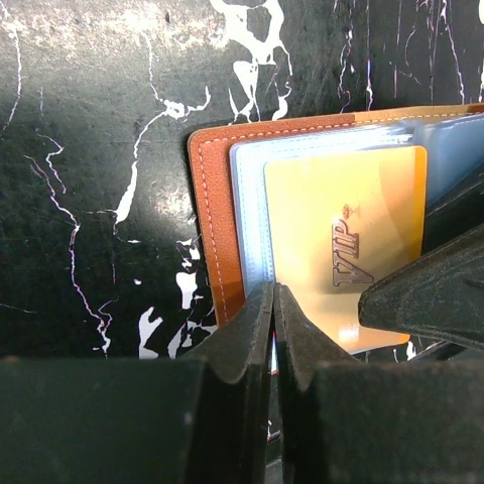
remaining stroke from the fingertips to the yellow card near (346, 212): 17 mm
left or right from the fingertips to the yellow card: right
